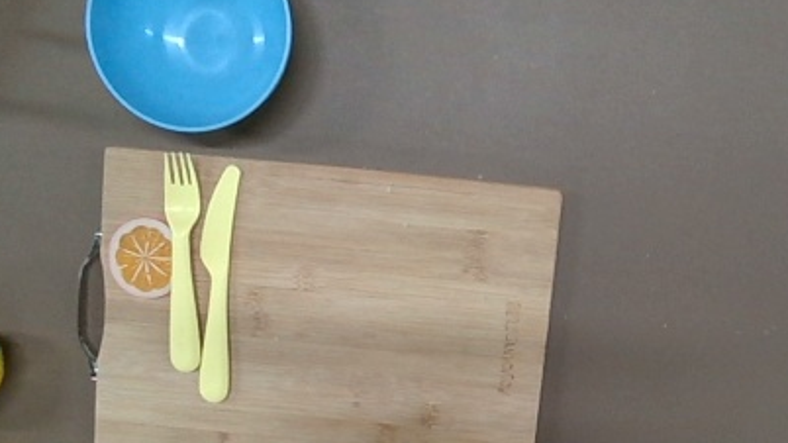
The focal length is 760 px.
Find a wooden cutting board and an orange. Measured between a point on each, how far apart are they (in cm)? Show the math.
Wooden cutting board: at (393, 295), depth ≈ 55.2 cm
Orange: at (140, 247), depth ≈ 54.7 cm
Offset in the image plane ≈ 18.6 cm
Depth offset = 55.2 - 54.7 = 0.5 cm
Distance = sqrt(offset in the image plane^2 + depth offset^2) = sqrt(18.6^2 + 0.5^2) = 18.6 cm
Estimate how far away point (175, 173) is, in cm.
53.9
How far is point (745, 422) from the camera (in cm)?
57.3
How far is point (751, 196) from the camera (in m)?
0.554
